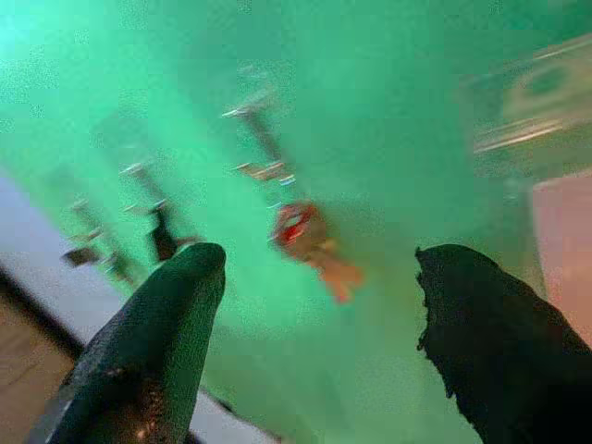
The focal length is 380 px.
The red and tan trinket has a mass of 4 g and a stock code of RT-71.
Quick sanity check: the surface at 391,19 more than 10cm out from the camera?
Nope.
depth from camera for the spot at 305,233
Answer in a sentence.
By my estimate, the spot at 305,233 is 14.0cm from the camera.
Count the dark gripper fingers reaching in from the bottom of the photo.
There are two dark gripper fingers.
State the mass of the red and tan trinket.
The red and tan trinket has a mass of 4 g.
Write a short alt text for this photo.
Blurry small trinkets with metal clasps on a green surface
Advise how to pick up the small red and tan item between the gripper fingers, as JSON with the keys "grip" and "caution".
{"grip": "close gently around the red and tan part", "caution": "lift slowly so the attached metal clasp does not snag"}
